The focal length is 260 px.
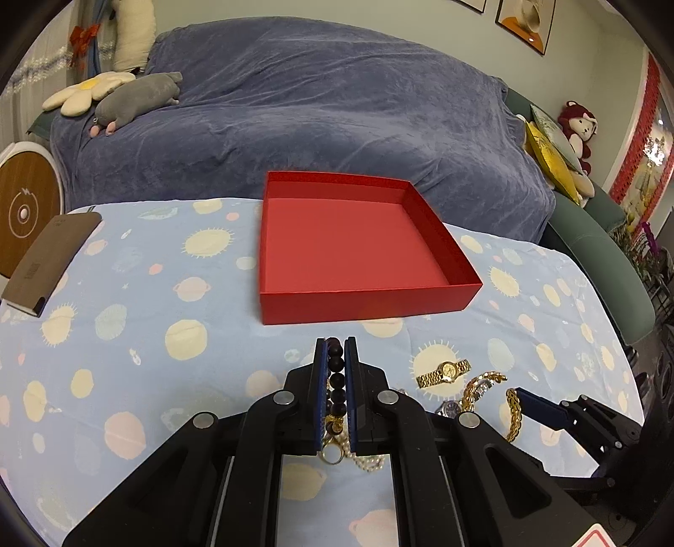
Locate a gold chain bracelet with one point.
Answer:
(513,415)

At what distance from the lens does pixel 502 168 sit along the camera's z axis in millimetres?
865

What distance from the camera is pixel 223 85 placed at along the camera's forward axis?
830 mm

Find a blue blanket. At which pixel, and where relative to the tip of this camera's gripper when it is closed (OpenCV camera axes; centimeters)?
[316, 105], offset (-8.7, -74.3, 73.9)

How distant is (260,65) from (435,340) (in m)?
1.23

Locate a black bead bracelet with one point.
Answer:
[337, 381]

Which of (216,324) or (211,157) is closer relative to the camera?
(216,324)

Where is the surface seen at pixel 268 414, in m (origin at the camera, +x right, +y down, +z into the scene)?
(-0.021, 0.040, 0.071)

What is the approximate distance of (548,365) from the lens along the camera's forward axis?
0.869ft

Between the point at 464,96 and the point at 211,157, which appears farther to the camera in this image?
the point at 464,96

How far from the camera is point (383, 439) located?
0.215ft

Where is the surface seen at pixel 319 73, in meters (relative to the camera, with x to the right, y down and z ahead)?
(-0.079, -0.893, 0.847)

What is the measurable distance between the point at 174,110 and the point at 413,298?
1.10 meters

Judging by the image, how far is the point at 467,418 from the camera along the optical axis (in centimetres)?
6.4

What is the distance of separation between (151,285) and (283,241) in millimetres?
175

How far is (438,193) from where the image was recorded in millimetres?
821

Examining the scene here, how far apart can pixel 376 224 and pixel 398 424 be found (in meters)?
0.35

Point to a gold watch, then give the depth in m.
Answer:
(445,373), 0.238 m

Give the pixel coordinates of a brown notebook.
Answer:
[51,261]

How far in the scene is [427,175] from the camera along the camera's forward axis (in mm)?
791

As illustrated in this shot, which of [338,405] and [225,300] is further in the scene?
[225,300]

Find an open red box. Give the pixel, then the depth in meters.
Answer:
(367, 301), 0.244 meters

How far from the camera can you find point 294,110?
2.646 feet
